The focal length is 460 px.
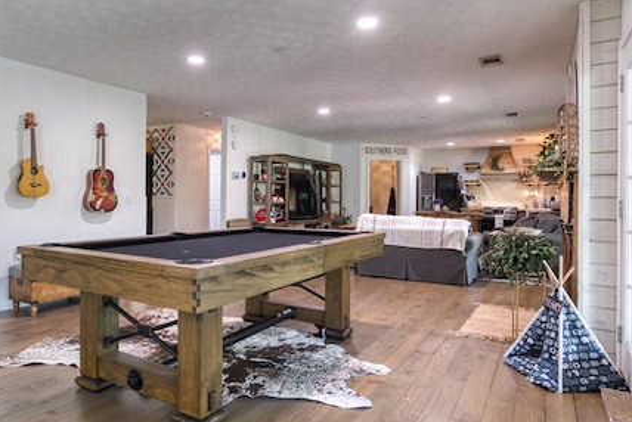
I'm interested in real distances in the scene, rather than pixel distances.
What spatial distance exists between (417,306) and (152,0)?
3583mm

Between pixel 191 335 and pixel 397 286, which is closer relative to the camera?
pixel 191 335

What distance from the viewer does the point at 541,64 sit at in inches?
179

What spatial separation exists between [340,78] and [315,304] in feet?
7.76

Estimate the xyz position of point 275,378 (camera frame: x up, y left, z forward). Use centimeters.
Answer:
(-97, 25, 270)

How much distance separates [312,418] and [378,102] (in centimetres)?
463

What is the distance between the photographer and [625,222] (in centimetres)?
280

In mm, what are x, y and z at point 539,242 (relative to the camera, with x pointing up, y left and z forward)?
(-219, -1563, 3522)

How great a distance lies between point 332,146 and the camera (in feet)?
35.2

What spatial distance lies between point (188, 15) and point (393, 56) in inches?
75.8

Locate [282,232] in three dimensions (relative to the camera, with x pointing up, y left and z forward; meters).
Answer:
(-0.18, 0.30, 3.98)

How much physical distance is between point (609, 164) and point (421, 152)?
30.3ft

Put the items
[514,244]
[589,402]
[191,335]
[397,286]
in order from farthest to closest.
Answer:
[397,286], [514,244], [589,402], [191,335]

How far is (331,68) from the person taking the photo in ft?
14.8

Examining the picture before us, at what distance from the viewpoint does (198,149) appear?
26.2 ft

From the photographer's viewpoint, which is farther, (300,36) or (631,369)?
(300,36)

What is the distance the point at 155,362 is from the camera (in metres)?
2.62

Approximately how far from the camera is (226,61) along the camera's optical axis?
13.6 ft

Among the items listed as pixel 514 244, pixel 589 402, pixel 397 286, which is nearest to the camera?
pixel 589 402

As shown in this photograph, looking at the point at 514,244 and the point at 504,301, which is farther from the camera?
the point at 504,301

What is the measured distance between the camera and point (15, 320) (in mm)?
3643

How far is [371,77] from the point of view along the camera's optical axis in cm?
489

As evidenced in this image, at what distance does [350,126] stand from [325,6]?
5.04 meters
